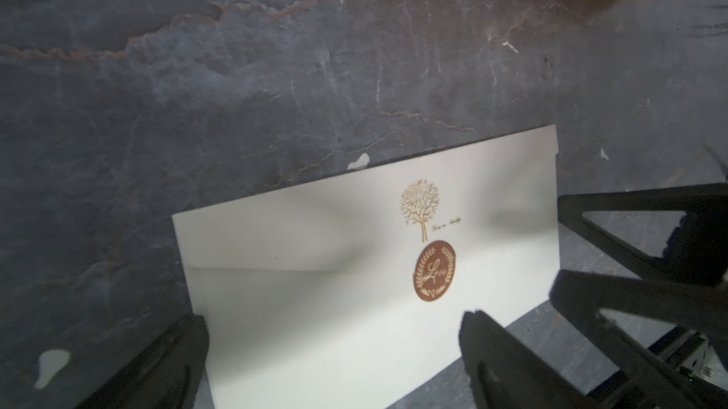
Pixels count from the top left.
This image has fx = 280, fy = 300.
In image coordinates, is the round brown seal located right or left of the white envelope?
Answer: right
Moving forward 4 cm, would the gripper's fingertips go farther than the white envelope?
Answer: Yep.
